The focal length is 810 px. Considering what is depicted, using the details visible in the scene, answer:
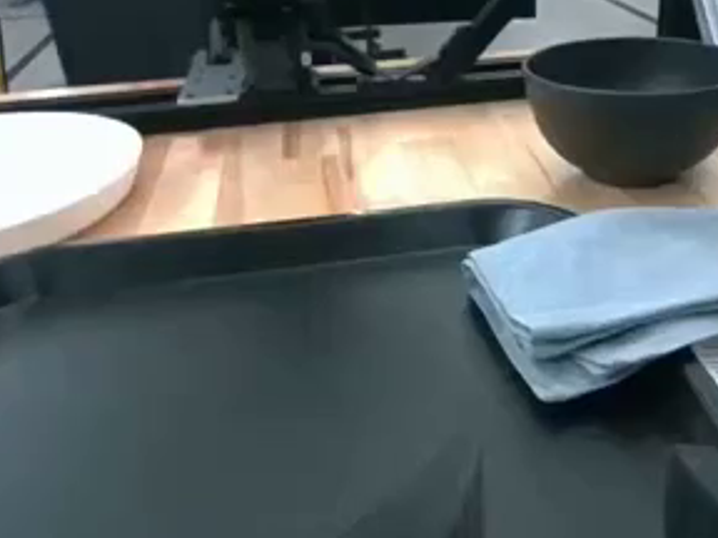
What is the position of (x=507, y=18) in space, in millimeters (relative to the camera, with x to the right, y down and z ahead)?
(131, -218, 709)

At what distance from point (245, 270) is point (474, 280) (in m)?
0.140

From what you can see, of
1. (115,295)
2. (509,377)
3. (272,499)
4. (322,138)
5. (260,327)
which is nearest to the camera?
(272,499)

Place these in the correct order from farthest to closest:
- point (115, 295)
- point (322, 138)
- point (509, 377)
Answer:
1. point (322, 138)
2. point (115, 295)
3. point (509, 377)

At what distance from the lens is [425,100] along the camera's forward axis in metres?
0.712

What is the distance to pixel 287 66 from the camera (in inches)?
27.97

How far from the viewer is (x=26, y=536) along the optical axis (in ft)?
0.984

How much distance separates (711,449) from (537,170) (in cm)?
32.1

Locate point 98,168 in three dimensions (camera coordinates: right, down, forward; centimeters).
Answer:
(-17.3, -6.7, 59.4)

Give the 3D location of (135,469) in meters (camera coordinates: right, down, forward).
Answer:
(-0.084, 0.078, 0.324)

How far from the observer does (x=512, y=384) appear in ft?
1.117

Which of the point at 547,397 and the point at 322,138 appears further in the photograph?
the point at 322,138

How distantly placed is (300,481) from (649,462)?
13.1cm

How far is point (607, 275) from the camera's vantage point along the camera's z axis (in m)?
0.356

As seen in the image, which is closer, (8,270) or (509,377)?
(509,377)

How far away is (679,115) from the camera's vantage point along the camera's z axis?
0.461 metres

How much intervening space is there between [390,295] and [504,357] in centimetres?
8.7

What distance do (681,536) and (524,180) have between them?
47.2 centimetres

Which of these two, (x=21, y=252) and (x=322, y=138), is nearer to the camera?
(x=21, y=252)

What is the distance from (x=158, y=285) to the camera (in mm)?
462

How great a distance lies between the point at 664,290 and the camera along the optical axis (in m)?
0.338

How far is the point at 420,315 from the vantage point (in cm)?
40.3

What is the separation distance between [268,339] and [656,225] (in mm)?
202
